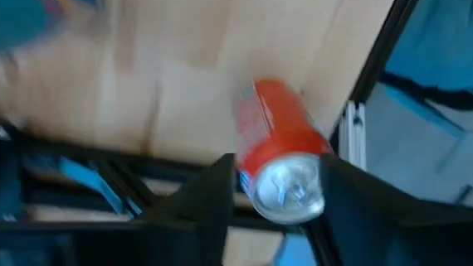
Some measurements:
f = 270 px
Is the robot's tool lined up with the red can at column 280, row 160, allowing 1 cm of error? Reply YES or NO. NO.
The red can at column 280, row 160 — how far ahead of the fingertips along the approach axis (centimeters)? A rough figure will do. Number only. 4
